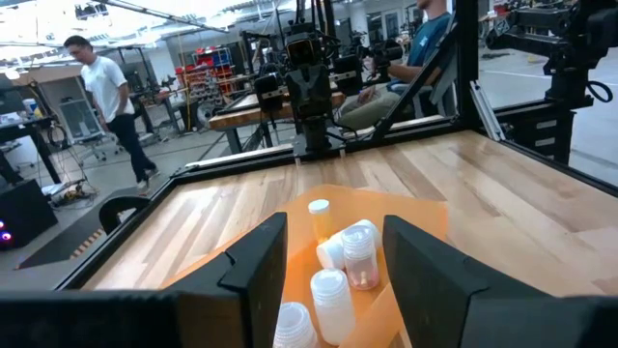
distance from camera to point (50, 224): 3.23 meters
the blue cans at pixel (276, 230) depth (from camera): not in view
